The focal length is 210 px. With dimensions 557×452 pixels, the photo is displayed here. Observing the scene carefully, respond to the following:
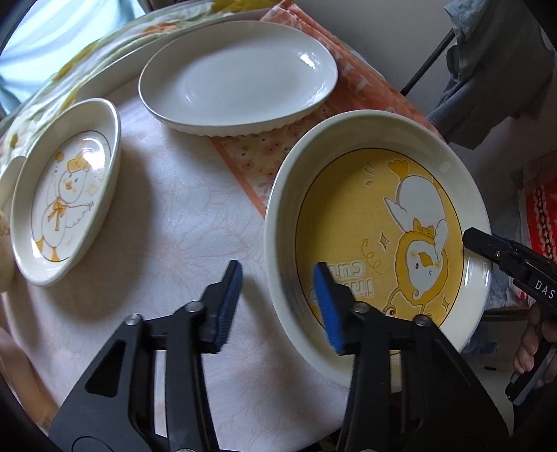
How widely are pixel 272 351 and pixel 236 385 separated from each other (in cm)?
3.6

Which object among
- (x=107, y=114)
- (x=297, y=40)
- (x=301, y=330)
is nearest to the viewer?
(x=301, y=330)

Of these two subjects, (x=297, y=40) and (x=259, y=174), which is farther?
(x=297, y=40)

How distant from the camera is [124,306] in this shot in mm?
109

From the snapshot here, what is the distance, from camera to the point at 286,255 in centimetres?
12.4

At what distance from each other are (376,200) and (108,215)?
0.201 metres

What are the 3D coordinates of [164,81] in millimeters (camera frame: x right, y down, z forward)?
(-110, -129, 156)

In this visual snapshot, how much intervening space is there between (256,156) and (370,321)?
0.410 feet

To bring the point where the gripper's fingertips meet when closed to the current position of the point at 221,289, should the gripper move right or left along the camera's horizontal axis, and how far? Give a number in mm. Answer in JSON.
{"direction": "left", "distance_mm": 26}

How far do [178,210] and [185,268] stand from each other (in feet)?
0.126

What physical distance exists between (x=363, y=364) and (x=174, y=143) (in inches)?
6.85

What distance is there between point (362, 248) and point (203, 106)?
16.7cm

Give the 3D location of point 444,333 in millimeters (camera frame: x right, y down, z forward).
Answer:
(136, 97, 116)

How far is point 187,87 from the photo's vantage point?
16.1cm

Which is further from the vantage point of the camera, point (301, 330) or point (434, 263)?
point (434, 263)

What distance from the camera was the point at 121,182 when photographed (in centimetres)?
13.1

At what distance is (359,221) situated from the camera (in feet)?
0.468

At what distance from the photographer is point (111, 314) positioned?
10.5 centimetres

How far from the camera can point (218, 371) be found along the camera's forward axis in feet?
0.349

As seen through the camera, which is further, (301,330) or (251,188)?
(251,188)

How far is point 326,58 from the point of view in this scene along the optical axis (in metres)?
0.165

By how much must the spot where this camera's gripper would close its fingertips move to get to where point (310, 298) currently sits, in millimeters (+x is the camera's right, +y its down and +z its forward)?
(20, 17, -6)

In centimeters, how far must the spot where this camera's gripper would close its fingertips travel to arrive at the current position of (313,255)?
2.4

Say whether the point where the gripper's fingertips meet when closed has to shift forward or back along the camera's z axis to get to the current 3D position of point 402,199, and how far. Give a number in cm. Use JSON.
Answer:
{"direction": "forward", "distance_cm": 2.2}

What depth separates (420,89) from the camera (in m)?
0.490

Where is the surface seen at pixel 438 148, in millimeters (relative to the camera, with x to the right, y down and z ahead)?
(141, -59, 143)

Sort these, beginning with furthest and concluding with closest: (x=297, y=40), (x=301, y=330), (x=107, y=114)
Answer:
(x=297, y=40) > (x=107, y=114) > (x=301, y=330)
